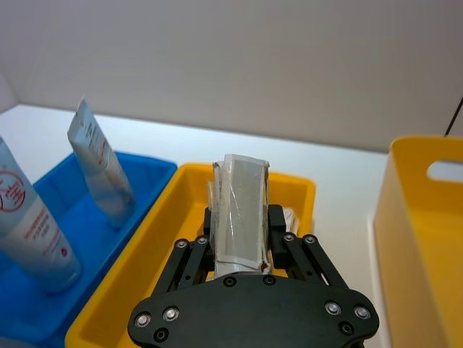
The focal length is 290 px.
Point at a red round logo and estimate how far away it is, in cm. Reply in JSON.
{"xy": [11, 191], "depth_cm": 25.0}
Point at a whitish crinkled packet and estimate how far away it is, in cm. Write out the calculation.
Location: (242, 185)
Edge pixels: (211, 216), (267, 215)
Apparent span = sqrt((267 - 211)**2 + (216 - 215)**2) = 56 px
Real span ~ 2.9 cm
Depth = focal length * real span / apparent span = 290 * 2.9 / 56 = 15.0 cm
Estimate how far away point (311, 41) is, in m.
0.387
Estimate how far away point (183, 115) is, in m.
0.564
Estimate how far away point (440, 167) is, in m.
0.428
